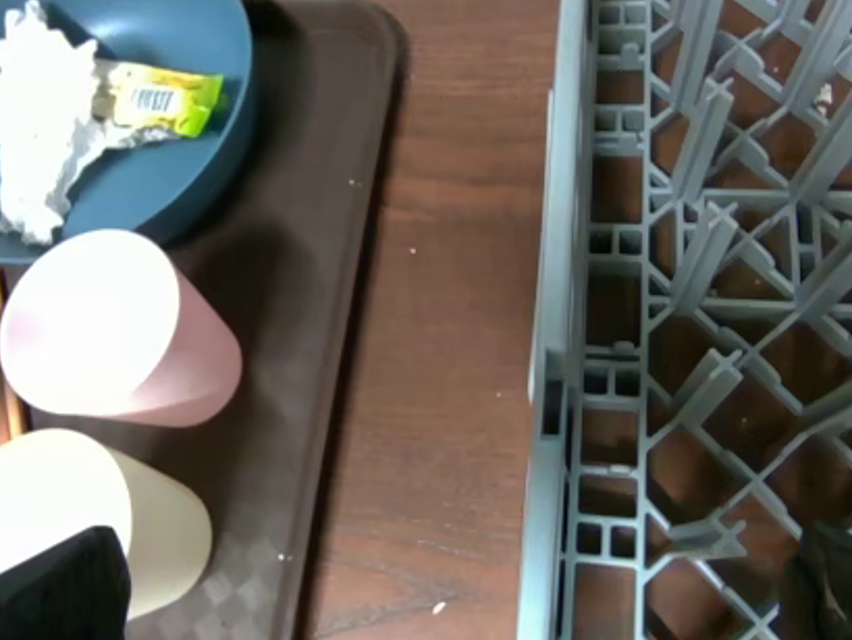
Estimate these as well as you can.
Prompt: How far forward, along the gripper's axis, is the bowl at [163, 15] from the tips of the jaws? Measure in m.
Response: 0.362 m

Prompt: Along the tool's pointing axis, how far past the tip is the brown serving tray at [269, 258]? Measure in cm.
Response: 26.8 cm

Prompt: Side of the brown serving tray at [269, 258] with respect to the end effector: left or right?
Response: Left

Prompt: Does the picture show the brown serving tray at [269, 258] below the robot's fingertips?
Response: No

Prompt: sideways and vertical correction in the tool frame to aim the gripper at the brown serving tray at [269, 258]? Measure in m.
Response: 0.094 m to the left, 0.039 m down

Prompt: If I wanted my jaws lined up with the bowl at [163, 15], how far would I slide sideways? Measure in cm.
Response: 16.7 cm to the left

